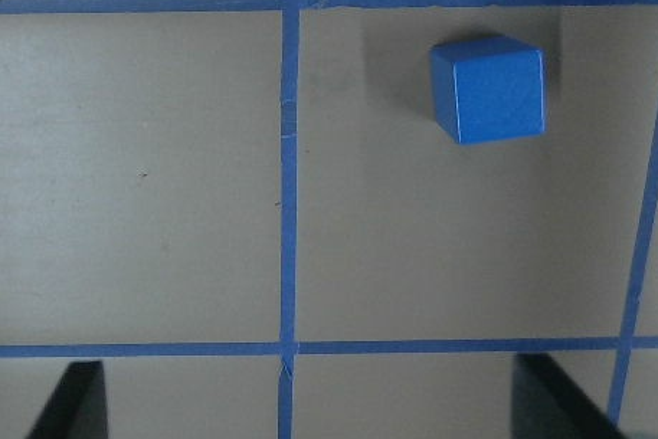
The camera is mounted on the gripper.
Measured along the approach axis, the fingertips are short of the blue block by 21.3 centimeters.
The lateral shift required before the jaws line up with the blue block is 11.6 centimeters right.
